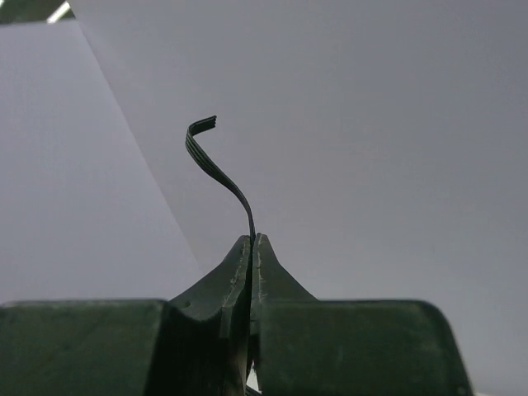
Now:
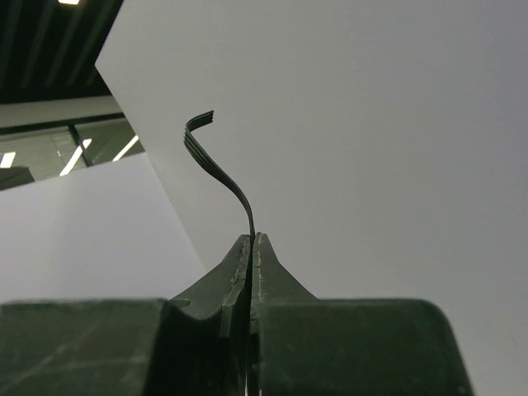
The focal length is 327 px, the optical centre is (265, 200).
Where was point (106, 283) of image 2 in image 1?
[39, 169]
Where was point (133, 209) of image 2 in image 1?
[69, 89]
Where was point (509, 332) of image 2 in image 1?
[435, 246]
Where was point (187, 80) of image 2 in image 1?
out of view
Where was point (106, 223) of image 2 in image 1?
[36, 101]
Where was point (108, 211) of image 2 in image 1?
[37, 87]
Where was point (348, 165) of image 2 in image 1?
[321, 66]
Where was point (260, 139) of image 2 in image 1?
[226, 21]
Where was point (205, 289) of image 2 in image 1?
on the gripper
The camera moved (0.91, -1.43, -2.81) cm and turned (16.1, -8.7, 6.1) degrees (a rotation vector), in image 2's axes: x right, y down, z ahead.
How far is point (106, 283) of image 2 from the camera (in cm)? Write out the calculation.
In image 1: (39, 169)
Lens distortion: small
Without the rotation = (39, 169) rotated by (-16.1, 8.7, -6.1) degrees = (105, 281)
Parallax in y = 281 - 283 = -2 px, too small to triangulate
Depth ≈ 75.4 cm
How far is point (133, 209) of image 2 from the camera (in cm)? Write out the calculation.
In image 1: (69, 89)
Lens distortion: small
Without the rotation = (69, 89) rotated by (-16.1, 8.7, -6.1) degrees = (133, 205)
Parallax in y = 205 - 209 = -4 px, too small to triangulate
Depth ≈ 84.2 cm
